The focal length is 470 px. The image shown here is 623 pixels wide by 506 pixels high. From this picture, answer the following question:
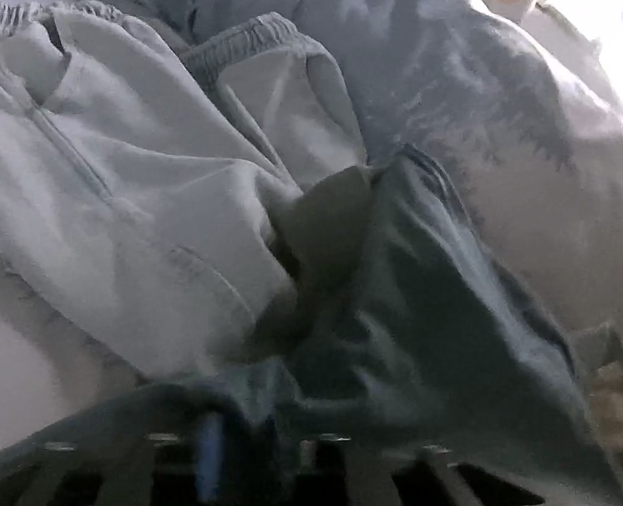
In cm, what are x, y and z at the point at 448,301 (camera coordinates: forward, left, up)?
(19.9, -6.0, -2.0)

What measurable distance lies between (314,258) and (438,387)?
7.8 cm

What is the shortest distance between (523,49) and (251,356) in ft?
1.587

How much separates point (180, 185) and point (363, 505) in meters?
0.188

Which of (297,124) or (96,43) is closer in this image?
(96,43)

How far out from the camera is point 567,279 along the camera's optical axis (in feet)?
1.350

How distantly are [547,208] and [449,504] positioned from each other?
16.51 inches

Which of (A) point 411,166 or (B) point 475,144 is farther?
(B) point 475,144

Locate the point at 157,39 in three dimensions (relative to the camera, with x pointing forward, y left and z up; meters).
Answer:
(0.324, 0.112, 0.167)

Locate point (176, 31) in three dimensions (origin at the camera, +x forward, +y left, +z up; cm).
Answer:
(50.8, 15.3, 27.0)

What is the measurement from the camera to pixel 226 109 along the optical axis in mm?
379

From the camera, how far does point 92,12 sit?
308 millimetres

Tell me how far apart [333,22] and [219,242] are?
348 mm

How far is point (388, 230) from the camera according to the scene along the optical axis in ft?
0.671

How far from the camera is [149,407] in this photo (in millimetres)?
131

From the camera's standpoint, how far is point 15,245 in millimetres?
167

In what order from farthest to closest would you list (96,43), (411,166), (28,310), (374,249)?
(96,43) → (411,166) → (374,249) → (28,310)

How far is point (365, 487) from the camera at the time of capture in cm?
7.4

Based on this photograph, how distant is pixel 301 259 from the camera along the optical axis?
21.2 centimetres

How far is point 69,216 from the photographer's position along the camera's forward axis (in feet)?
0.628

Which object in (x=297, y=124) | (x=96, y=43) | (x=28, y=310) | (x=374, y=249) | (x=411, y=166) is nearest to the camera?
(x=28, y=310)

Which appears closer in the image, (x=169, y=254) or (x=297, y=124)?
(x=169, y=254)

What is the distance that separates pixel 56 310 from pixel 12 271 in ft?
0.087
